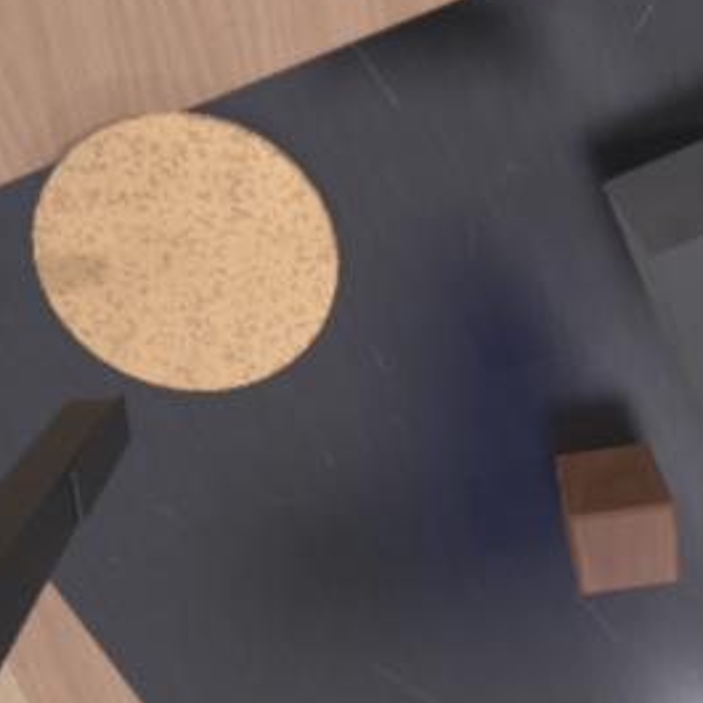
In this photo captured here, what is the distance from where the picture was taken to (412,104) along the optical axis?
20.9 centimetres

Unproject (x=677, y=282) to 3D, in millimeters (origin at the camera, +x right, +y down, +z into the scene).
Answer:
(73, -15, 175)

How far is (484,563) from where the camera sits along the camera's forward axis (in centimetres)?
28.9

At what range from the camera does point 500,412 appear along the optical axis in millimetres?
257

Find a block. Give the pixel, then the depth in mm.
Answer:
[619,518], 236 mm

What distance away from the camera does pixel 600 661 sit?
309 millimetres

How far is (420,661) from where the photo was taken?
0.315m

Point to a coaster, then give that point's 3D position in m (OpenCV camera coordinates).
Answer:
(187, 250), at (-0.046, -0.029, 0.232)

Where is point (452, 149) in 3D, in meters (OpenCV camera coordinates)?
(0.028, -0.055, 0.215)

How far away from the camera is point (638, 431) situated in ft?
0.842

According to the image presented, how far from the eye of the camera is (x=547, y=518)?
0.909 ft

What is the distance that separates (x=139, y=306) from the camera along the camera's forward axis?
0.243 metres
